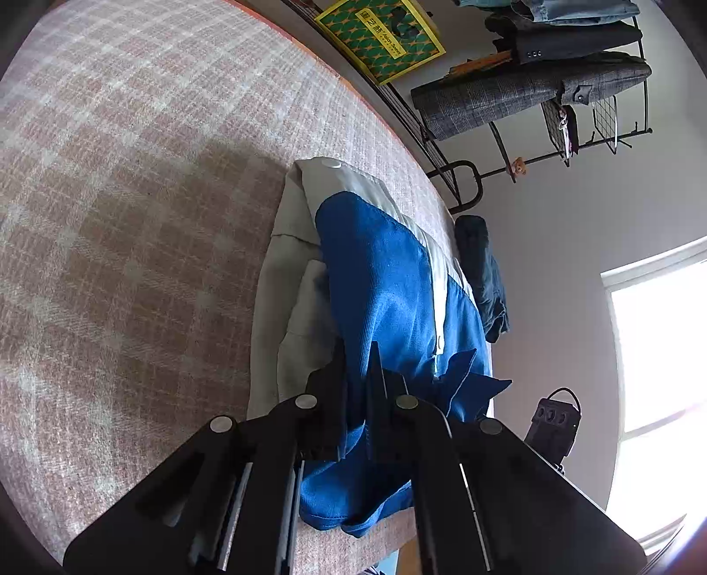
### please estimate depth for the surface at (215, 185)
Roughly is fine.
Around 16 cm.

### Which one is farther, camera-wise: the surface at (424, 406) or the surface at (462, 250)?
The surface at (462, 250).

### Quick one: depth of the surface at (134, 339)? Roughly is fine.
Around 10 cm.

### From where the camera stands, is the surface at (153, 169) or the surface at (518, 317) closer?
The surface at (153, 169).

### does the surface at (230, 327) exceed 11 cm in distance from the camera
(Y/N)
Y.

